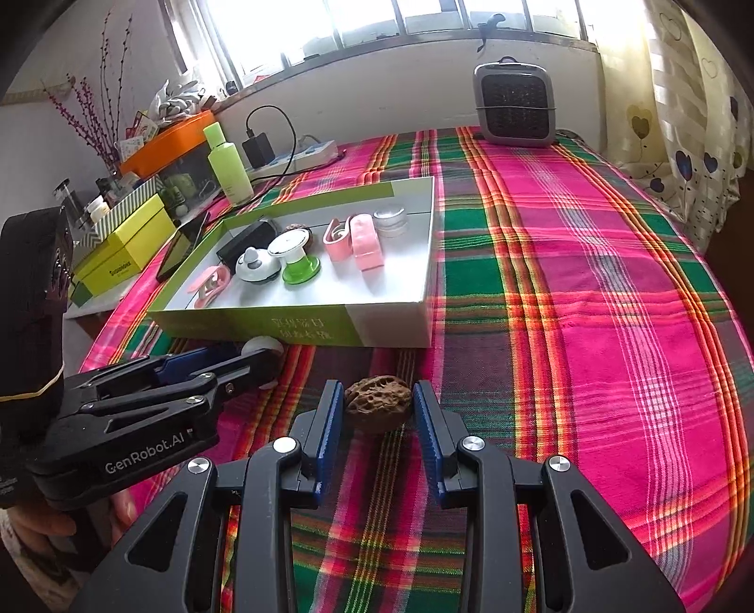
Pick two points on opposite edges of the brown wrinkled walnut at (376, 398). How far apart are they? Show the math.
Real size ≈ 2.5 cm
Edges: (374, 376), (381, 433)
Apparent size = √((381 − 374)² + (433 − 376)²) = 57 px
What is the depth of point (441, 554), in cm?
8.5
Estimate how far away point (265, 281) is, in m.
0.237
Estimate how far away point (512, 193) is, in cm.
24.2
